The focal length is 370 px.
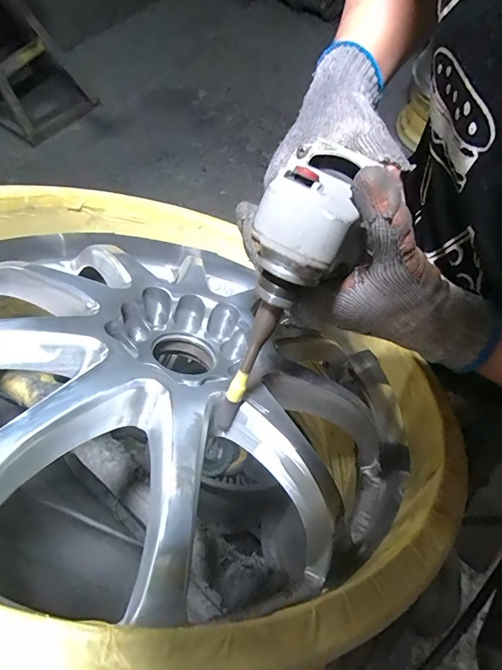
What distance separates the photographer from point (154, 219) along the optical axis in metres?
0.497

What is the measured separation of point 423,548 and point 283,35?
2.259 meters

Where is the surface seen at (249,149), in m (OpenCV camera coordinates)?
(0.000, -0.810, 1.663)

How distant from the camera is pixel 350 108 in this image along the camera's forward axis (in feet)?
0.883

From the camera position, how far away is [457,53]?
222mm

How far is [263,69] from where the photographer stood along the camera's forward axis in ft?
5.926

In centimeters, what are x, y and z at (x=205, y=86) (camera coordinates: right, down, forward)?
(-20.7, -116.9, 181.2)

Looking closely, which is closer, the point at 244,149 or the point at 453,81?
the point at 453,81

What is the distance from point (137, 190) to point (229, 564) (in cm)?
151.8

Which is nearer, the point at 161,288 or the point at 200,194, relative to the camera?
the point at 161,288

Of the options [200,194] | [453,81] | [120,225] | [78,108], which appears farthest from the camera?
[78,108]

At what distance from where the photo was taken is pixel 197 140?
1.697 meters

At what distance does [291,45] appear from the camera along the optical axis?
1.828 meters

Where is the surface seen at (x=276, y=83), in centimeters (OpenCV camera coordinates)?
(12.8, -118.1, 178.5)

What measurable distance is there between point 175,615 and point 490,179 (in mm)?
322

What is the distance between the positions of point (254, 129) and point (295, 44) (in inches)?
20.98

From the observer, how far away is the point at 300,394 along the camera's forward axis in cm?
33.7

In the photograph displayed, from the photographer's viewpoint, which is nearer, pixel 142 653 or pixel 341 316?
pixel 142 653

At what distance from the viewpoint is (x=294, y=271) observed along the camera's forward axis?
0.216 m

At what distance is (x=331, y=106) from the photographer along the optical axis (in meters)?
0.277

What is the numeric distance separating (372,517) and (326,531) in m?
0.044

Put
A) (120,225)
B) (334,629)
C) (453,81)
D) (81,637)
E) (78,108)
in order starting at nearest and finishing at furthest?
(81,637), (334,629), (453,81), (120,225), (78,108)
